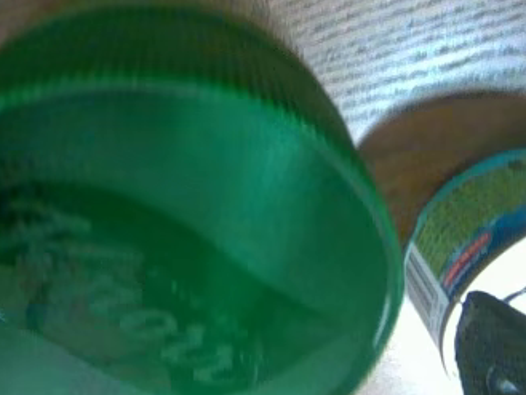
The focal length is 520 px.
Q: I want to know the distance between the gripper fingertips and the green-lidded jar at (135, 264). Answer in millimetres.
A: 39
